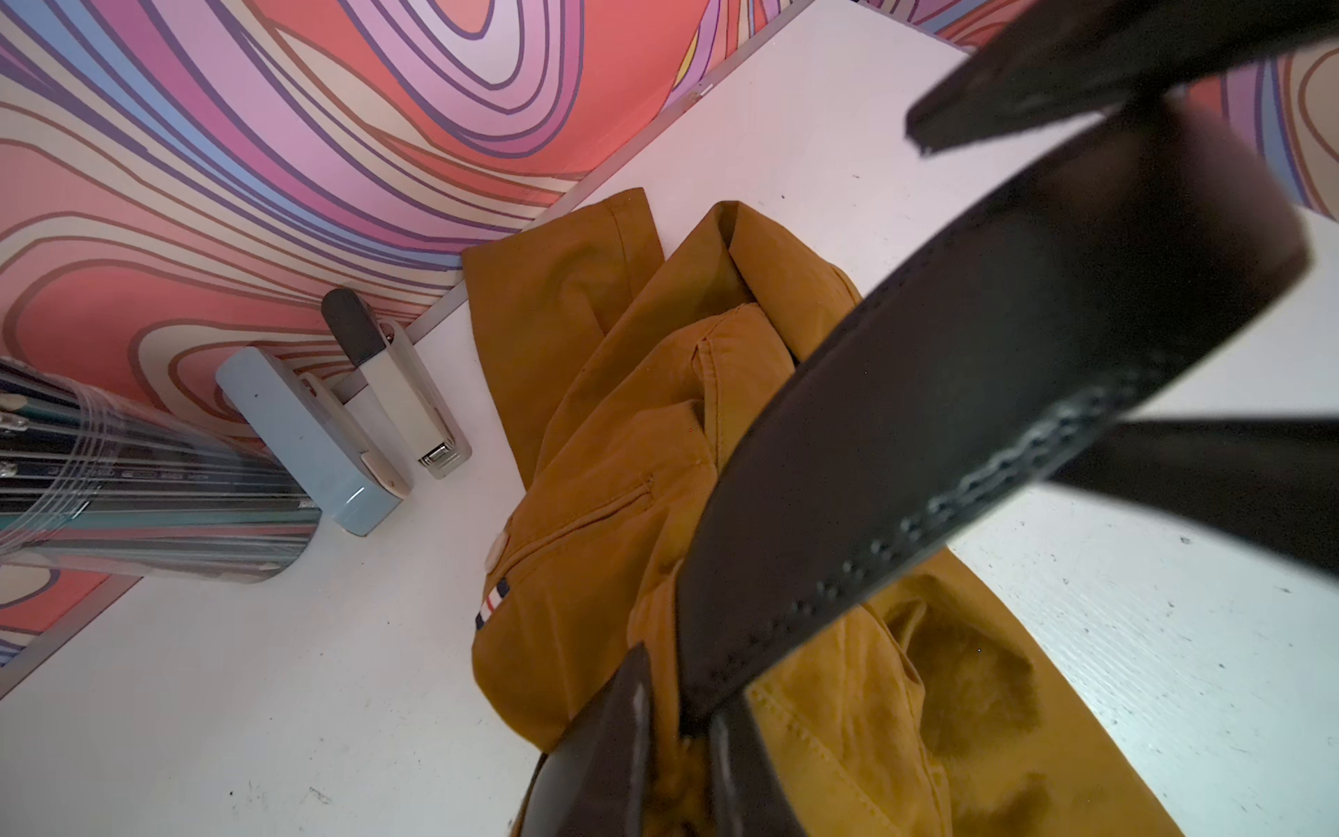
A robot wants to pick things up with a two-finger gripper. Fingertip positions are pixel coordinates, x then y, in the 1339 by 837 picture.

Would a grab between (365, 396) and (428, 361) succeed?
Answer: Yes

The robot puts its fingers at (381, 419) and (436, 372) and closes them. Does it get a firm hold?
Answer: Yes

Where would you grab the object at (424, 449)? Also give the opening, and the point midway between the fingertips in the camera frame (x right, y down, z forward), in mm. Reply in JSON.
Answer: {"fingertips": [[372, 402], [429, 364]], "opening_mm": 49, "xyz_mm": [-211, -22, 365]}

